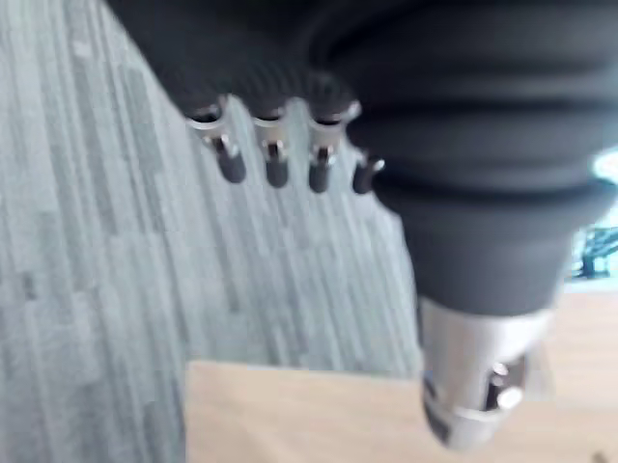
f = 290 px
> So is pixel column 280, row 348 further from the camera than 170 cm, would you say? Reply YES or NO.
NO
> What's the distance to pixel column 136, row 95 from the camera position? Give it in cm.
Somewhere near 66 cm.
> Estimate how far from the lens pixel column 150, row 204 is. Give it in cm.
I'd estimate 62 cm.
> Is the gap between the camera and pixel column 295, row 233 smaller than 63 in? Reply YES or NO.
YES
